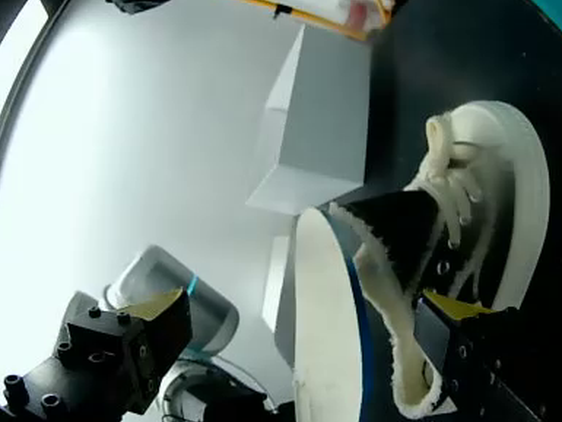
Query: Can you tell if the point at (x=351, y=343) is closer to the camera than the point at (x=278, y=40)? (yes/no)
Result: Yes
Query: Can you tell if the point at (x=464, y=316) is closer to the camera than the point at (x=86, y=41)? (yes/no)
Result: Yes
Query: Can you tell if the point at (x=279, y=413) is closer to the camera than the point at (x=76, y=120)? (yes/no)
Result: Yes
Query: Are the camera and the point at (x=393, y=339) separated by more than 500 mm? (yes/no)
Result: No
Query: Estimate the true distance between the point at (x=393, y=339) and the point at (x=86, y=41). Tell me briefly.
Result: The distance from the point at (x=393, y=339) to the point at (x=86, y=41) is 2258 mm.
